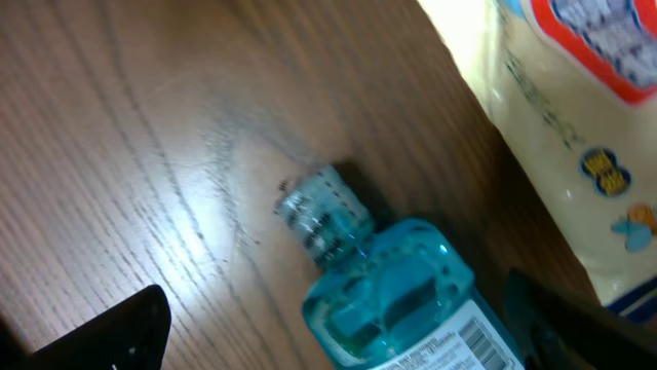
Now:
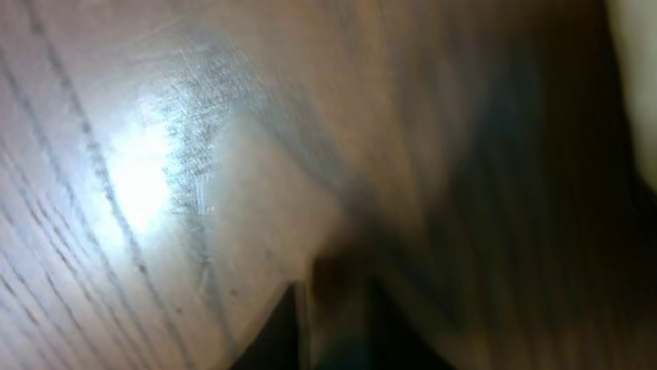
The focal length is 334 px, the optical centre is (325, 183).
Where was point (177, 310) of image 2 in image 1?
[224, 262]
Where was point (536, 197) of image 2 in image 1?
[436, 153]
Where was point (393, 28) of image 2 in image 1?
[326, 70]
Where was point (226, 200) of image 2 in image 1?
[246, 185]
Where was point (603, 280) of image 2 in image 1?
[498, 201]
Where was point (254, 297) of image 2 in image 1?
[270, 246]
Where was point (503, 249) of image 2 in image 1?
[424, 190]
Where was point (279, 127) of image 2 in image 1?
[271, 136]
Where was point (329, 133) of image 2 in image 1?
[300, 134]
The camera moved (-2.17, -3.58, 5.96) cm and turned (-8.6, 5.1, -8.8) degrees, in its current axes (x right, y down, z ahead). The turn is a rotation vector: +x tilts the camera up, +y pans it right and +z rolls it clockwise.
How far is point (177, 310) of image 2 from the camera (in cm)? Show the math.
In image 1: (224, 262)
Lens distortion: small
Without the rotation = (224, 262) rotated by (8.6, -5.1, 8.8) degrees = (186, 194)
Shift in y = 194 − 310 = -116 px
Pixels from centre = 194 − 183 = 11 px
Depth = (focal length × move down − pixels from centre × move ahead) / shift = (334 × (-3.58) − 11 × 5.96) / (-116) = (-1195.72 − 65.56) / (-116) = -1261.28 / (-116) = 10.9 cm
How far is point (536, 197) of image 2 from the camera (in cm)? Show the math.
In image 1: (436, 153)
Lens distortion: small
Without the rotation = (436, 153) rotated by (8.6, -5.1, 8.8) degrees = (413, 118)
Shift in x = 413 − 536 = -123 px
Pixels from centre = 413 − 325 = 88 px
Depth = (focal length × move right − pixels from centre × move ahead) / shift = (334 × (-2.17) − 88 × 5.96) / (-123) = (-724.78 − 524.48) / (-123) = -1249.26 / (-123) = 10.2 cm
